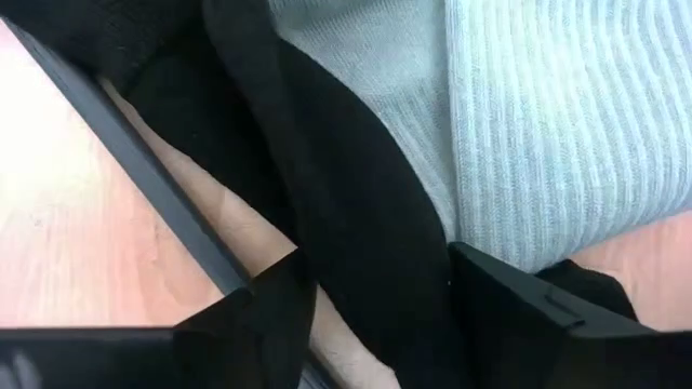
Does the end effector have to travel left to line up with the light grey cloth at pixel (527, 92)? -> No
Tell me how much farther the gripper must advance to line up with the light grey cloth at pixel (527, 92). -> 7 millimetres
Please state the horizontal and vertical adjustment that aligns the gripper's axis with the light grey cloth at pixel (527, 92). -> Right by 41 millimetres / up by 49 millimetres
